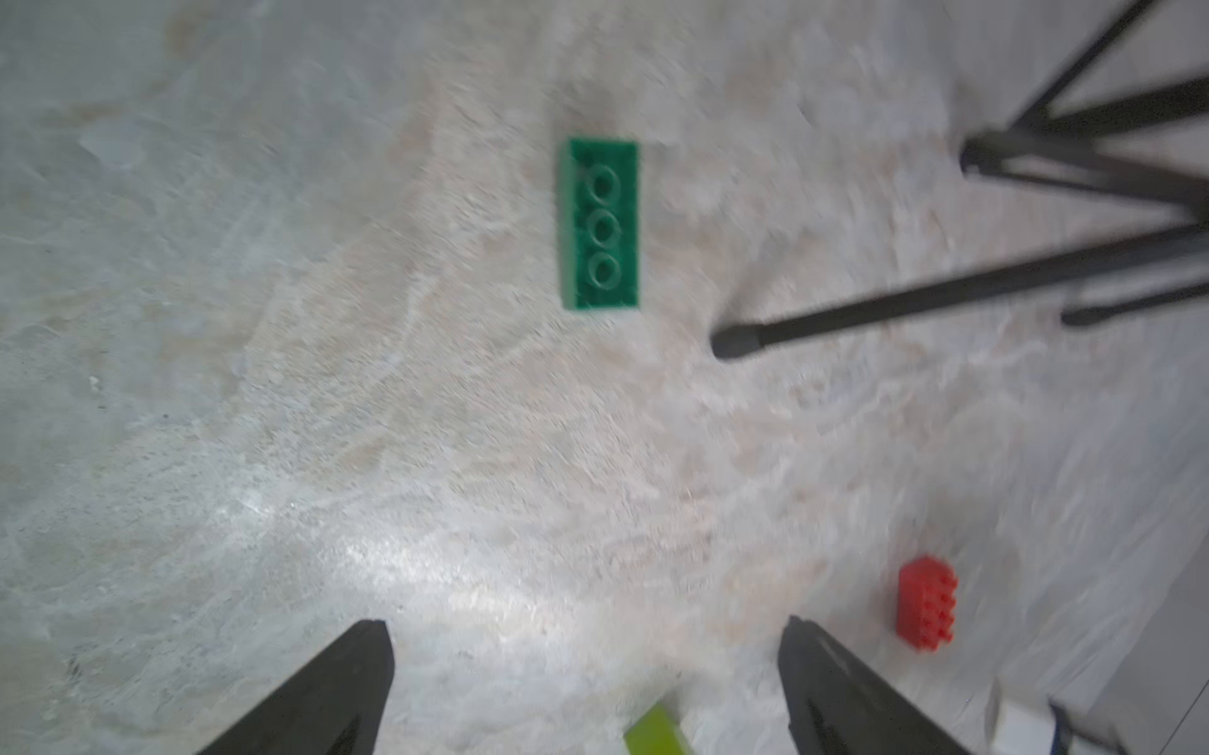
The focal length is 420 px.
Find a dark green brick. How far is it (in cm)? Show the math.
Location: (598, 163)
Edges: (559, 224), (638, 224)
Span in the image = 638 - 559 = 79 px
Physical span ≈ 3.4 cm
Distance from the camera = focal length * physical span / span in the image = 420 * 3.4 / 79 = 18.1 cm
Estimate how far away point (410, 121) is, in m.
0.160
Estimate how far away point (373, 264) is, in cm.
16.7
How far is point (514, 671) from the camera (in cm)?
23.4
